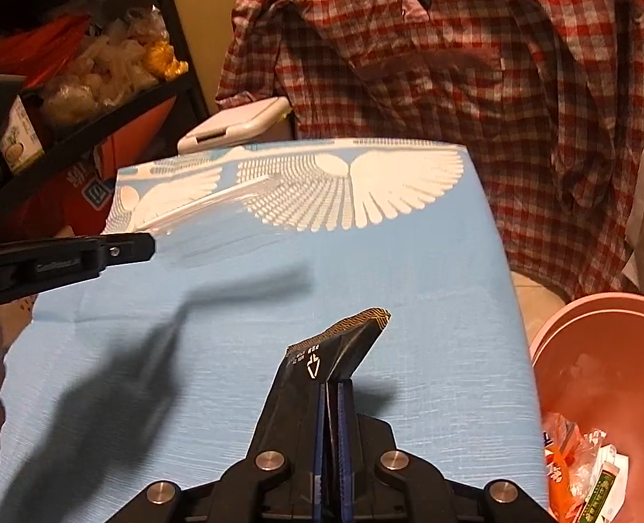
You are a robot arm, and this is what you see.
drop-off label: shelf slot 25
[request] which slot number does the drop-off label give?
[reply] Slot 25
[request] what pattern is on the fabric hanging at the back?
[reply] Red and white check
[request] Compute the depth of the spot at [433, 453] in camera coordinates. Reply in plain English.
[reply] The camera is separated from the spot at [433, 453] by 13.7 cm.
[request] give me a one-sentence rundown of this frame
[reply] A gripper holds a black packet over a table with a light blue cloth, with another dark tool holding a clear plastic item at left, a pink bin with trash at right, and cluttered shelves and checked fabric behind.
